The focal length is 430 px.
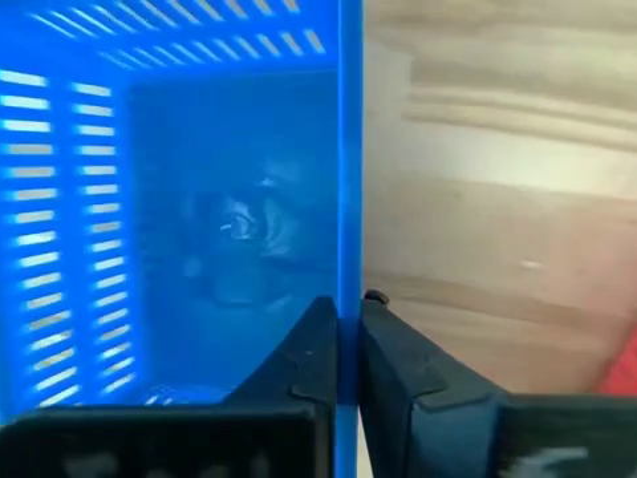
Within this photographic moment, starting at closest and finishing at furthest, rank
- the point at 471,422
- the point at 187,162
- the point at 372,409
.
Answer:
the point at 471,422
the point at 372,409
the point at 187,162

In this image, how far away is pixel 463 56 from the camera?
14.1 cm

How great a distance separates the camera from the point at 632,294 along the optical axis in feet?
0.460

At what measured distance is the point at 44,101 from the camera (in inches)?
5.43

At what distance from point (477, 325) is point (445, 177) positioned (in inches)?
2.08

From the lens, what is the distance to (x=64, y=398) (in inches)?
5.70

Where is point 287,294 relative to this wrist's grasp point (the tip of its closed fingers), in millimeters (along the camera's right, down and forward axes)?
(-18, 2, 53)

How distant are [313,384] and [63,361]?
0.123m

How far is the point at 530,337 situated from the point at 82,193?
0.542 feet

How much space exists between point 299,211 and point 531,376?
0.325 ft

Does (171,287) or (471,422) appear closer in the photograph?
(471,422)

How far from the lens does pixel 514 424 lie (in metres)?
0.038

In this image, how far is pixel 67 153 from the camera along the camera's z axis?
0.478 ft

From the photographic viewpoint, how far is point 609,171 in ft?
0.449

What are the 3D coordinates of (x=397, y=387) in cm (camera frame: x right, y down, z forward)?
(1.2, 2.3, 6.6)

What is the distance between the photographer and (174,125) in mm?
161

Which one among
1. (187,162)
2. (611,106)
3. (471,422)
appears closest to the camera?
(471,422)

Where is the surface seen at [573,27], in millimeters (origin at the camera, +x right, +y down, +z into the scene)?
(78, -65, 133)

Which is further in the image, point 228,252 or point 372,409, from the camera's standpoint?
point 228,252

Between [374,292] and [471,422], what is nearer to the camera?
[471,422]

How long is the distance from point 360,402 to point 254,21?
0.112 meters

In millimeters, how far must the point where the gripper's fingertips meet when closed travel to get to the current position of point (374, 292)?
47

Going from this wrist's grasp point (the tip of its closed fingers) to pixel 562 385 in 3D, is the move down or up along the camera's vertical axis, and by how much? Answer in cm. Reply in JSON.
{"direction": "down", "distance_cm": 3.1}

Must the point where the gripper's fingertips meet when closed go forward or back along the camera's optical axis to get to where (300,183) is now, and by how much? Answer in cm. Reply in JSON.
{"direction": "forward", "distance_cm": 4.6}

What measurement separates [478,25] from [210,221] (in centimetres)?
11.4

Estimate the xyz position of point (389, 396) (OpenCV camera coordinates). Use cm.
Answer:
(1.1, 2.6, 7.0)

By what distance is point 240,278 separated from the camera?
165 mm
